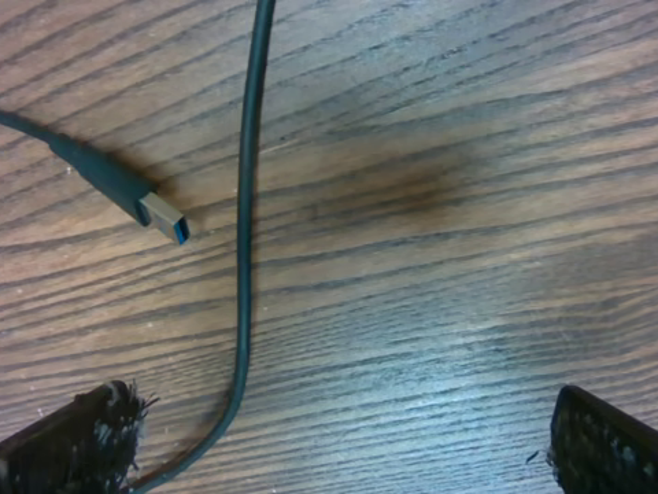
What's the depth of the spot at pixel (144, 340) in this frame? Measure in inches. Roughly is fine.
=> 6 inches
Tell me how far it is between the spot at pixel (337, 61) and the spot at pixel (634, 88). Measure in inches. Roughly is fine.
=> 3 inches
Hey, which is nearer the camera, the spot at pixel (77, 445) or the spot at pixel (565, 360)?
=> the spot at pixel (77, 445)
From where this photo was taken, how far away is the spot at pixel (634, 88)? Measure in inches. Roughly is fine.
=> 5 inches
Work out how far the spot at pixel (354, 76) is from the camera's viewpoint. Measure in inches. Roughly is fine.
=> 5 inches
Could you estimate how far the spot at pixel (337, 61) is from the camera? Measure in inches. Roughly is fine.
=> 5 inches
